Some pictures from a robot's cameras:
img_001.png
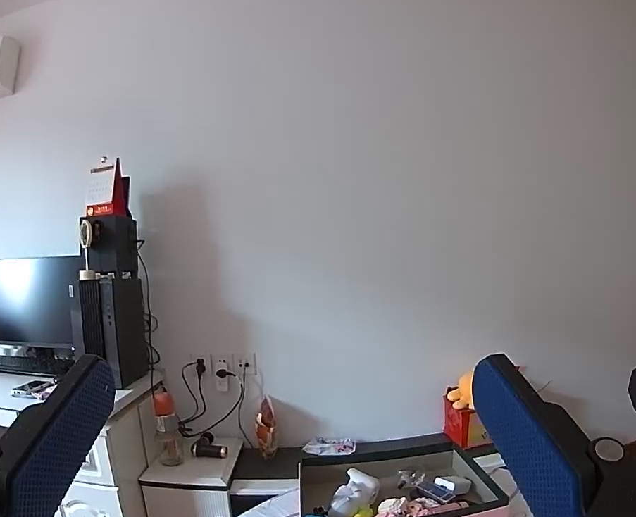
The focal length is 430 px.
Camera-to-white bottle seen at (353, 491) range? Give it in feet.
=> 1.9
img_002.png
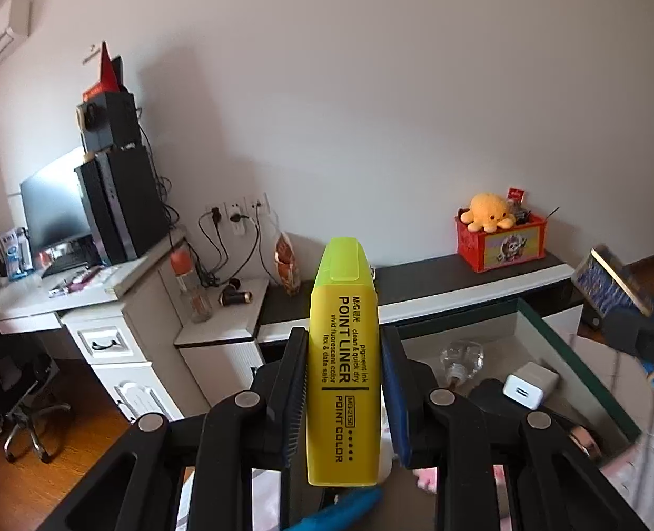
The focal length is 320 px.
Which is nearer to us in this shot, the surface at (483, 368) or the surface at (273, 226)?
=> surface at (483, 368)
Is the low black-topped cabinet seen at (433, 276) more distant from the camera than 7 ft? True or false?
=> False.
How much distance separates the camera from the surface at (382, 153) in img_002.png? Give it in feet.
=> 3.7
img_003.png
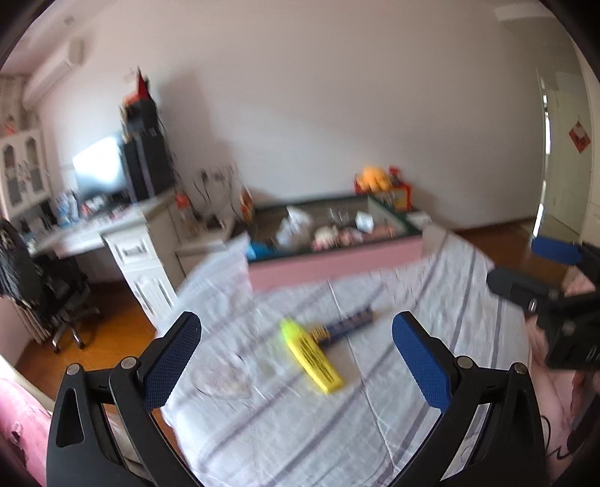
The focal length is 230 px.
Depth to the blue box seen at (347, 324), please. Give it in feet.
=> 0.8
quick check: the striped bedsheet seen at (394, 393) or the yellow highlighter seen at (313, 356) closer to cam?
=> striped bedsheet
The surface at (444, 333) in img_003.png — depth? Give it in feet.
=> 0.7
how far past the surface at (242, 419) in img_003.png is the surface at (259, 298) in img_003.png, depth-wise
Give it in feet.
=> 0.5
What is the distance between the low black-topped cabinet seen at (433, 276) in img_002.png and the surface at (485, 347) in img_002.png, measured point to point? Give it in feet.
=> 2.7
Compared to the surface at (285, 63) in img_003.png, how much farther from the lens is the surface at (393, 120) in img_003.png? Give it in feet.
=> 0.7
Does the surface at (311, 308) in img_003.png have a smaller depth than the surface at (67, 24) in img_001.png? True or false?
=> True.
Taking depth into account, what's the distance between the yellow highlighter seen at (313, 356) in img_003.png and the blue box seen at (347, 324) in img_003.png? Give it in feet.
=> 0.2
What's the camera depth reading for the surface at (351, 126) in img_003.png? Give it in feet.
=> 4.2
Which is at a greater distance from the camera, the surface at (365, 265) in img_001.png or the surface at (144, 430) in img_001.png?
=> surface at (365, 265) in img_001.png
